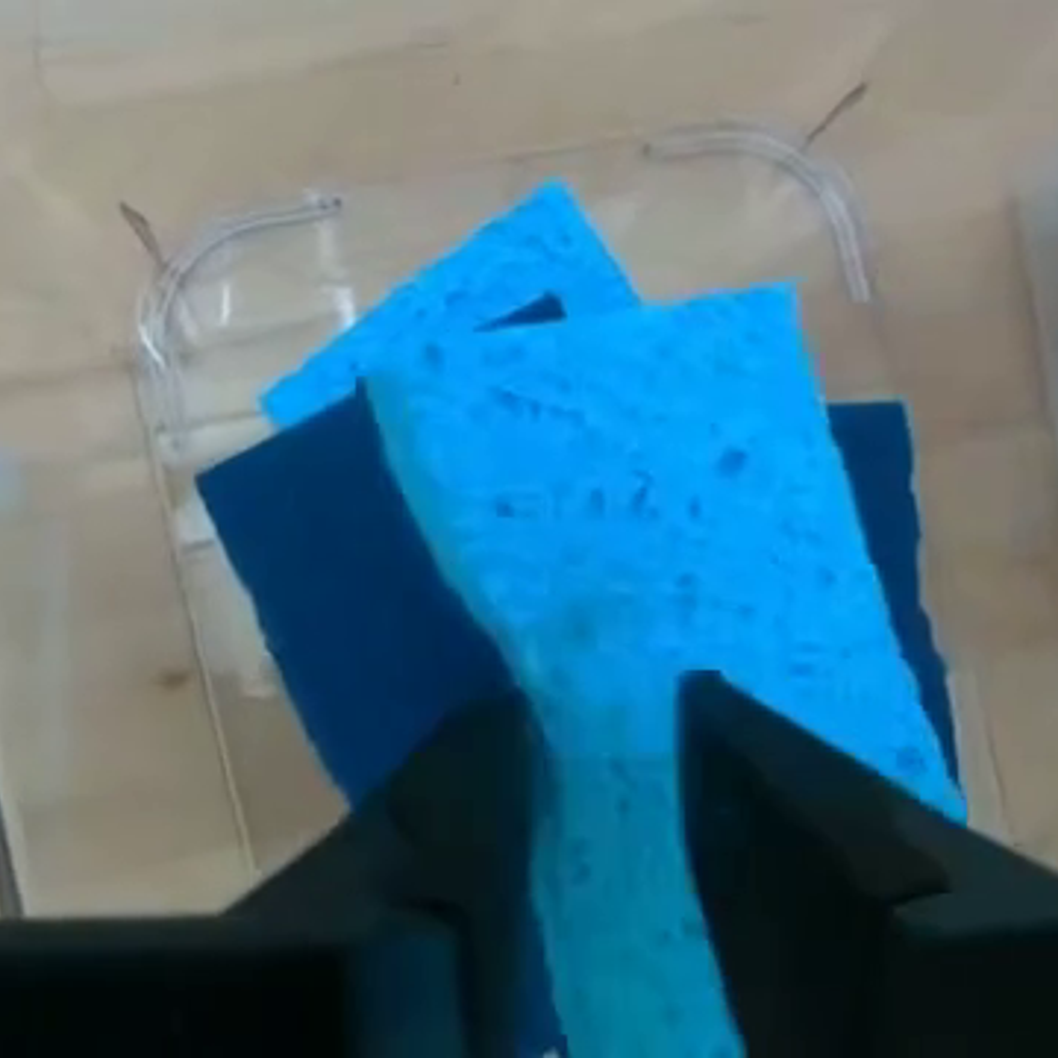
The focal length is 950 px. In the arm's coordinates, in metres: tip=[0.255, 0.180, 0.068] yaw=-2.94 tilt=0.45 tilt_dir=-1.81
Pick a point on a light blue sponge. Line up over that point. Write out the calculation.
Light blue sponge: at (645, 504)
Going straight down, the gripper lands at: (591, 704)
Offset right in the image ≈ 0.007 m
Offset up in the image ≈ 0.023 m
Image right, in the arm's axes = (cos(yaw), sin(yaw)) = (cos(-2.94), sin(-2.94)) = (-0.980, -0.200)
Image up, in the arm's axes = (-sin(yaw), cos(yaw)) = (0.200, -0.980)
Move = offset right × image right + offset up × image up = 0.007 × (-0.980, -0.200) + 0.023 × (0.200, -0.980) = (-0.002, -0.024) m
Target = tip + move = (0.255, 0.180) + (-0.002, -0.024) = (0.253, 0.156) m
Distance to move = √((-0.002)² + (-0.024)²) = 0.024 m
Already lined up (within 0.02 m)? 0.024 ≥ 0.02, so no
